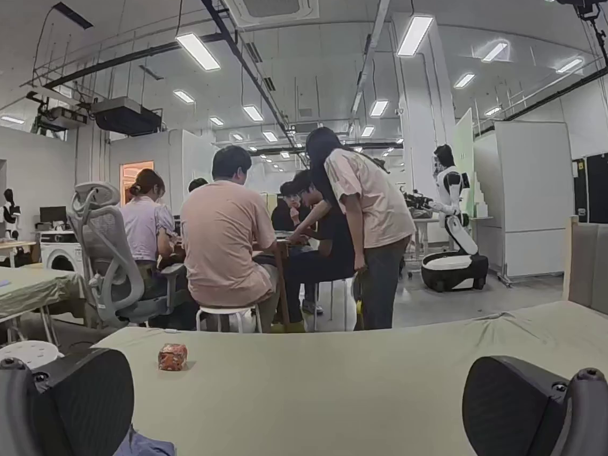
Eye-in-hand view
(1) Determine the physical width of the shirt near (223, 217). Answer in a sentence.
Solution: Edge to edge, the shirt near (223, 217) spans 0.47 m.
(2) Depth reading at the shirt near (223, 217)? Answer in a sentence.
Solution: Seen from the camera, the shirt near (223, 217) lies at a depth of 1.45 m.
